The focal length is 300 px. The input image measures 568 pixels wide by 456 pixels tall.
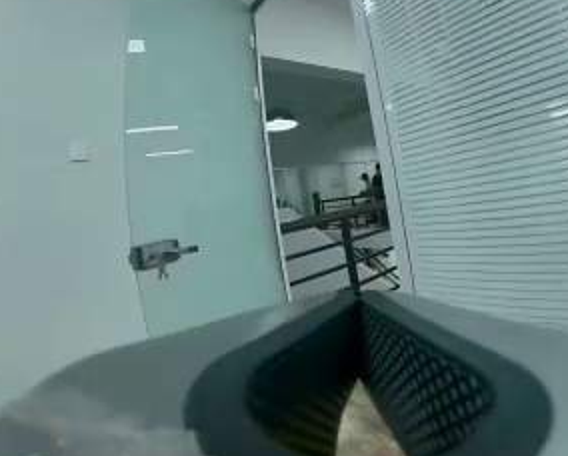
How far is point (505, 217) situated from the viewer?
2.084 feet

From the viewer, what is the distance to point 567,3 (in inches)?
13.64

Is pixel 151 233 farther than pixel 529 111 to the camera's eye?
Yes

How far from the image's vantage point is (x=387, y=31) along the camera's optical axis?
2.562 ft

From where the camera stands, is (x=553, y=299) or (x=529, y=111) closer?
(x=529, y=111)

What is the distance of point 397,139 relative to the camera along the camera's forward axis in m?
0.849

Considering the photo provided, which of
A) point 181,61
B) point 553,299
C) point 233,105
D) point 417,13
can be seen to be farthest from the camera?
point 233,105

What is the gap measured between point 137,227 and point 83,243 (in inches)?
26.84

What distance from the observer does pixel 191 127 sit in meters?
1.162

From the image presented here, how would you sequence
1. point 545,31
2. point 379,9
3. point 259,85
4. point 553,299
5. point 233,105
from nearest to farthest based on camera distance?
1. point 545,31
2. point 553,299
3. point 379,9
4. point 233,105
5. point 259,85

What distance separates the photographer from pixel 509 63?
20.25 inches

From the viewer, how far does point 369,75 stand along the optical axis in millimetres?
867

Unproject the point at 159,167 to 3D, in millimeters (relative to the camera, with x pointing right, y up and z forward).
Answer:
(-430, 190, 1011)

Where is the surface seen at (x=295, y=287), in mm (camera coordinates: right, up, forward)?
(73, -421, 2228)

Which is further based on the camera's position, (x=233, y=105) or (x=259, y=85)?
(x=259, y=85)

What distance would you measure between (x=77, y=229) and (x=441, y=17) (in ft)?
5.604

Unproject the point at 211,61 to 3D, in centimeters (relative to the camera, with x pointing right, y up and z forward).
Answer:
(-37.0, 75.3, 126.5)

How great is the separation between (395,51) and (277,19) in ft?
5.123

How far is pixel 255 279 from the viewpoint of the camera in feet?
4.982

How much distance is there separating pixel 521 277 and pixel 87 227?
168.5 cm

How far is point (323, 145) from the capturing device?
3755mm

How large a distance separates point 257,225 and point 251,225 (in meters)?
0.055

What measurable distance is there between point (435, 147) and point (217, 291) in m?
0.964
